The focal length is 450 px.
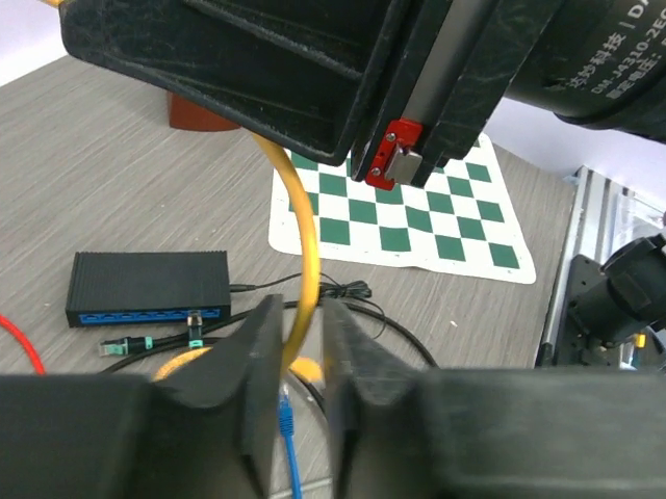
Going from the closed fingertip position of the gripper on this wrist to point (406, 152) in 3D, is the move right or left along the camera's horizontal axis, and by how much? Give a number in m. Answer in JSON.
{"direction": "right", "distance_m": 0.028}

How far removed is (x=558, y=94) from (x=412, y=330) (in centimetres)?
39.7

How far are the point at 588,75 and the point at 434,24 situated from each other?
39 millimetres

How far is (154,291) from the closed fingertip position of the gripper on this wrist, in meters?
0.289

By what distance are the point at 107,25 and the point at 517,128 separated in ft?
2.440

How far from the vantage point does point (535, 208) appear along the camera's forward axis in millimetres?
660

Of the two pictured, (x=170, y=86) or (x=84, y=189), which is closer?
(x=170, y=86)

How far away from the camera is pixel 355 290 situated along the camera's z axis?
18.85 inches

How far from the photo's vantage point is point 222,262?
43.5 cm

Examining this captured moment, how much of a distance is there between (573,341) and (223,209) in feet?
1.393

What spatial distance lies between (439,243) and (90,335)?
40.0 centimetres

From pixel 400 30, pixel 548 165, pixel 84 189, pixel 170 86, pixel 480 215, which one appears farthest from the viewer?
pixel 548 165

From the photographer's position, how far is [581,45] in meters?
0.095

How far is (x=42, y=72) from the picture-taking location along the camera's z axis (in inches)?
21.99

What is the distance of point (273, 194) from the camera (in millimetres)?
540

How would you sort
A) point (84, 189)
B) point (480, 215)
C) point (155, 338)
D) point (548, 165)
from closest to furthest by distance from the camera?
point (155, 338)
point (84, 189)
point (480, 215)
point (548, 165)

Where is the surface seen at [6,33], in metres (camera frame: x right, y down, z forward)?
(-0.400, -0.265, 0.525)

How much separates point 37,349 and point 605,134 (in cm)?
79.8

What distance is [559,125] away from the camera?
2.386 ft

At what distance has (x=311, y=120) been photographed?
120mm

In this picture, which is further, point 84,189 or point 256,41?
point 84,189

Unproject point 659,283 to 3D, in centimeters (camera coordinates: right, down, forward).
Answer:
(30.7, 3.2, 43.8)

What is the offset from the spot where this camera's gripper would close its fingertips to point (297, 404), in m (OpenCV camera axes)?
(-0.022, 0.122, 0.255)

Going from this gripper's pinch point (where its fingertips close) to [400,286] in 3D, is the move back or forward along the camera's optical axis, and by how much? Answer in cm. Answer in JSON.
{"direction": "forward", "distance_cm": 36.4}

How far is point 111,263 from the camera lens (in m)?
0.402

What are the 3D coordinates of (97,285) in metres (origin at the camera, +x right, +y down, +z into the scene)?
(-0.208, 0.032, 0.384)
